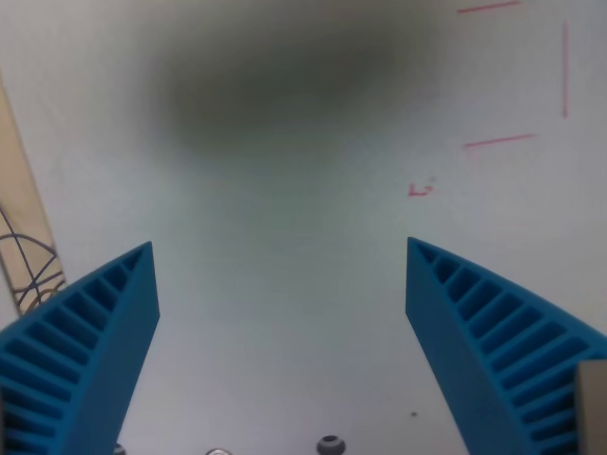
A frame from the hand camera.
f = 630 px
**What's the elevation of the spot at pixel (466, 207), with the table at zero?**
0.0 cm

